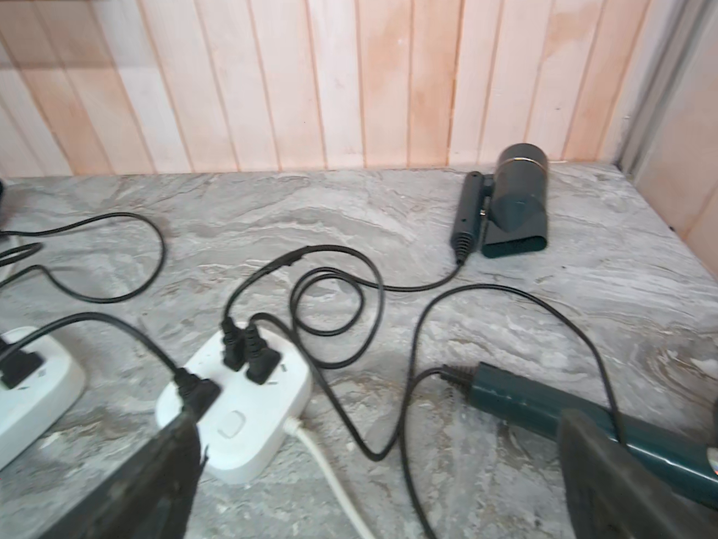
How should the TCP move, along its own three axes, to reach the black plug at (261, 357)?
Left by 9.7 centimeters, down by 13.3 centimeters, forward by 15.6 centimeters.
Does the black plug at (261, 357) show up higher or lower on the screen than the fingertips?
Higher.
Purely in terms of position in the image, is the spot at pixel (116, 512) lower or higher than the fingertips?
Lower.
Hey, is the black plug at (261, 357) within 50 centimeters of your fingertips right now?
Yes.
